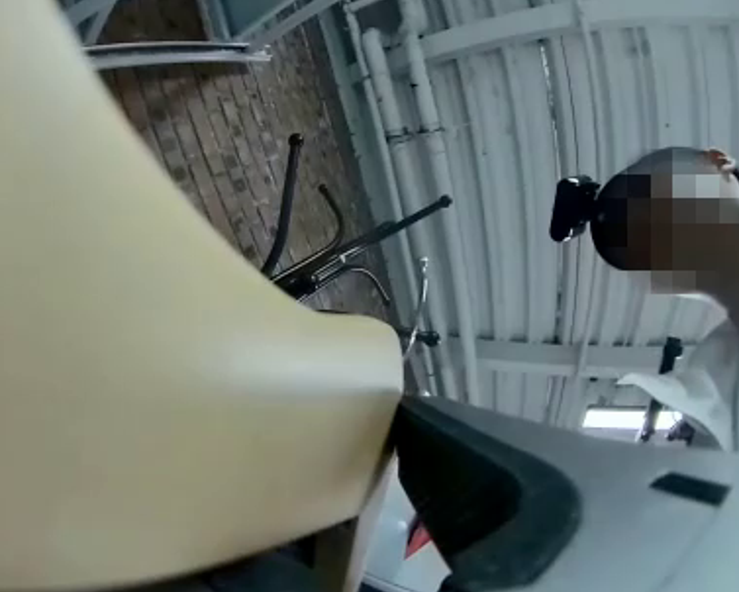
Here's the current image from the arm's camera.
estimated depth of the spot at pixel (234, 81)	76.6cm
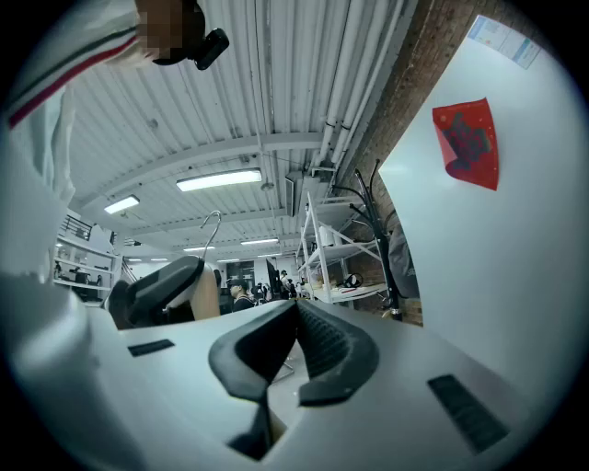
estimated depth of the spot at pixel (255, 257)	433.3cm
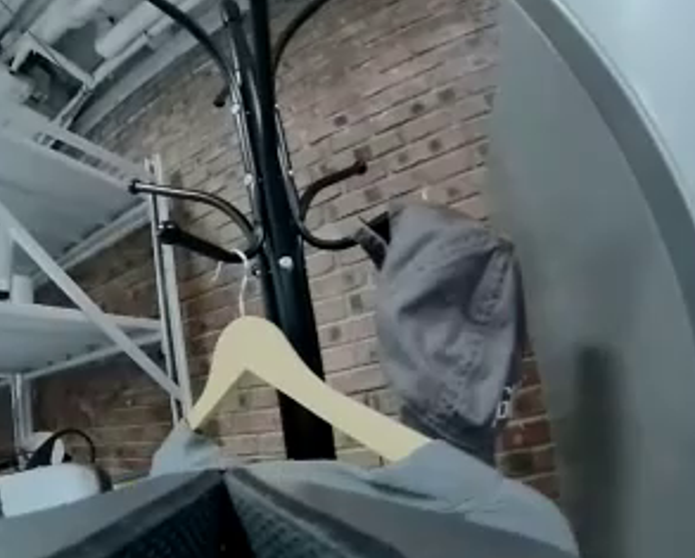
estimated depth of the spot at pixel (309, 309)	38.5cm
